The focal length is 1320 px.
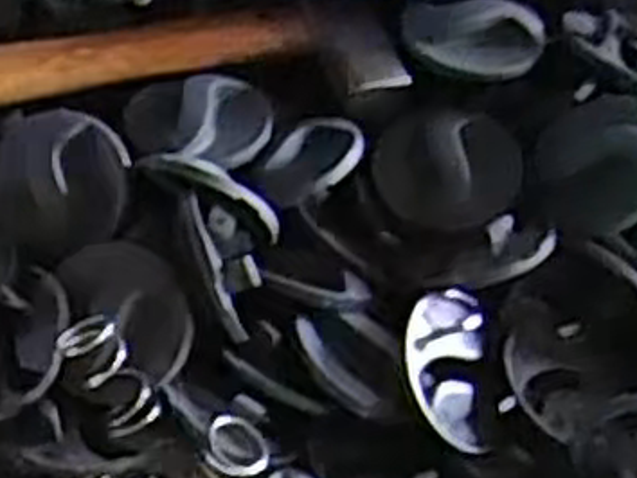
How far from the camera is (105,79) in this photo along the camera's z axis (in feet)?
1.711

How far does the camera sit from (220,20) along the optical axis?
547mm

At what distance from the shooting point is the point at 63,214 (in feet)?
1.610

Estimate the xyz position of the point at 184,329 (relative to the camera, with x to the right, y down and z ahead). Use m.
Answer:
(-0.047, 0.032, 0.459)

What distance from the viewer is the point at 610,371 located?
491mm

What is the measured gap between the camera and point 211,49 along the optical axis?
0.538 m

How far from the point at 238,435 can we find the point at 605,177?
0.168m

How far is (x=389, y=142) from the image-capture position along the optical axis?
20.80 inches

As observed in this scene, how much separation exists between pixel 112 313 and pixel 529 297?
15.5cm

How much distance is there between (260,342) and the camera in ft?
1.540

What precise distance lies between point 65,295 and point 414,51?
171 mm

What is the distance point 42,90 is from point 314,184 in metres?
0.113

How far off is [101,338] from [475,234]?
0.148 metres

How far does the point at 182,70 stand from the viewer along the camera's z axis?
53.2cm

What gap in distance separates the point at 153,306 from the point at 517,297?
5.38 inches

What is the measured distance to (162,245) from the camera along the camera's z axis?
0.473 metres

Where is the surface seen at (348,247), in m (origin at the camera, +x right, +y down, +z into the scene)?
(0.011, 0.003, 0.505)

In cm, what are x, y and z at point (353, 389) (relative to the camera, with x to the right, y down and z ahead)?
(1.2, 5.3, 46.7)
